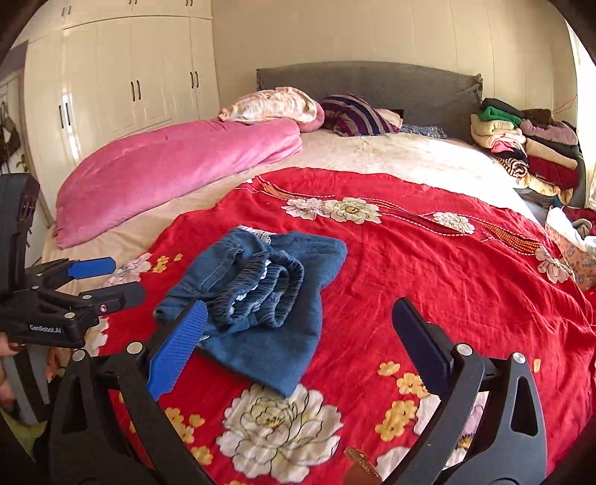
How far is the spot at (145, 238) to the spot at (173, 87) (m)? -> 2.354
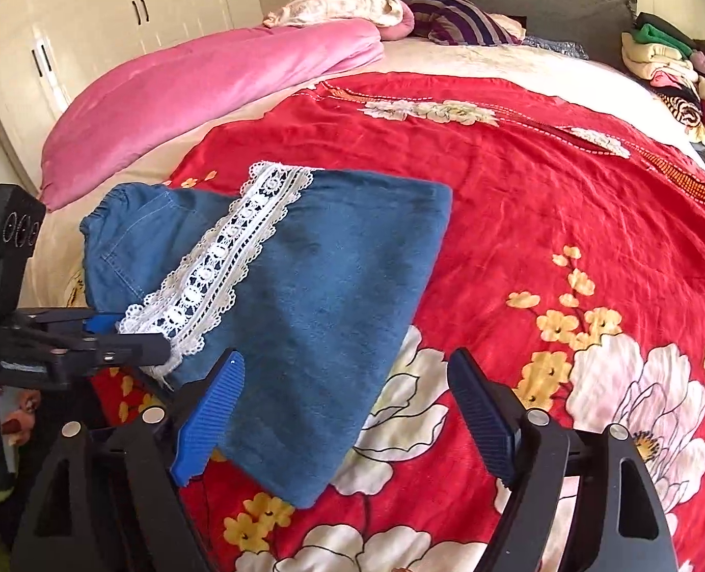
How far is the spot at (182, 284) to the spot at (427, 319) (m)? -> 0.166
